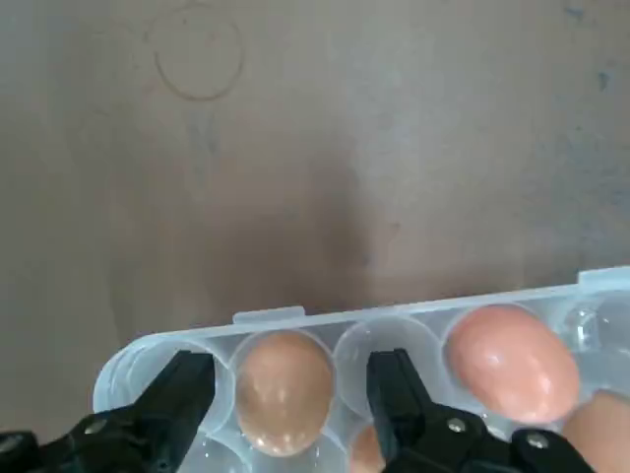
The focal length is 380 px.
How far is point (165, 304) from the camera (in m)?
0.20
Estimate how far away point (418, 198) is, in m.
0.18
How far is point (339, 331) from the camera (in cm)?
16.6
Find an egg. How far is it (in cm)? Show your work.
Pixel: (283, 389)
Edges: (235, 396), (333, 389)
Span in the image = √((333 − 235)² + (396 − 389)²) = 98 px
True span ≈ 4.1 cm
Distance from the camera = focal length × true span / span in the image = 380 × 4.1 / 98 = 15.9 cm
